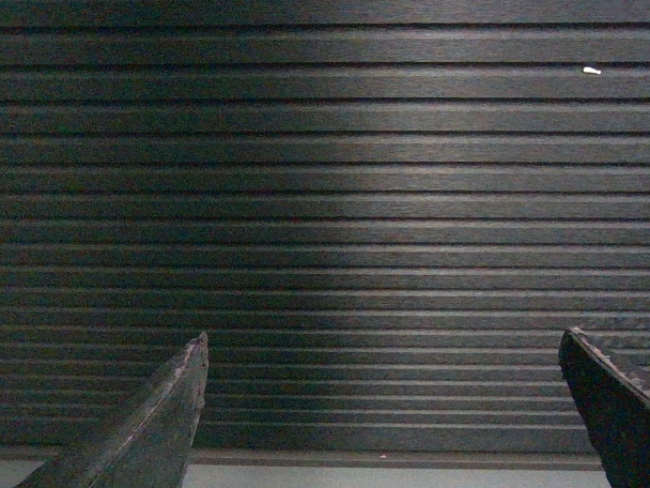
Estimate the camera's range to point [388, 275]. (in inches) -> 14.3 inches.
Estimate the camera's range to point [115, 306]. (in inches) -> 15.3 inches.
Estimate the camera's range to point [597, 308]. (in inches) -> 14.5 inches.
